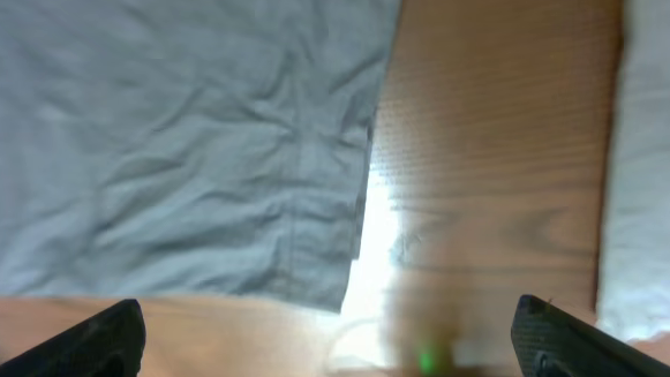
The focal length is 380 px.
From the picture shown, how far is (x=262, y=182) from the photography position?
263 mm

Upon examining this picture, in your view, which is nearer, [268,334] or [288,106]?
[288,106]

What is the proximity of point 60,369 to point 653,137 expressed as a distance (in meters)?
0.285

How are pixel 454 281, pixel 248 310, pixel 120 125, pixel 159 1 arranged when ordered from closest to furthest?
pixel 159 1 → pixel 120 125 → pixel 454 281 → pixel 248 310

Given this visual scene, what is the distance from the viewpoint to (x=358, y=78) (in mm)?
223

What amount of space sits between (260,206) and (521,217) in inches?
7.26

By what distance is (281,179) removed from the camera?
0.856ft

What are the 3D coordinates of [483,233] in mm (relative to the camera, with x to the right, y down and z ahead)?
(106, 32, 270)

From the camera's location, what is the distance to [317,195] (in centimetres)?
26.5

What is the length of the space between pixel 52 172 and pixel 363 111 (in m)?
0.234

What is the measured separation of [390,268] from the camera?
11.48 inches

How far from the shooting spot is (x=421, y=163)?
247mm

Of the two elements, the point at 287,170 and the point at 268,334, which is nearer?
the point at 287,170

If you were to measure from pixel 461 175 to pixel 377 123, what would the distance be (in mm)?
67

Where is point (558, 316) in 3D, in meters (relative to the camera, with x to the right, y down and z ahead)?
(0.050, 0.028, 0.083)

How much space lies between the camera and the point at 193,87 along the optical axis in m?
0.233

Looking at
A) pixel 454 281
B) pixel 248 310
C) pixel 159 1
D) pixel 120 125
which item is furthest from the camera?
pixel 248 310

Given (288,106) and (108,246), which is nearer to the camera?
(288,106)

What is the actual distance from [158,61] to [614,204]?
304 millimetres

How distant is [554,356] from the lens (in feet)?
0.258

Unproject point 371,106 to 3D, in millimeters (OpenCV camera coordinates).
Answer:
(22, -50, 231)

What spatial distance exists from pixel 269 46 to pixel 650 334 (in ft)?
1.159

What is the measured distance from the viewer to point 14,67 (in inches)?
9.23
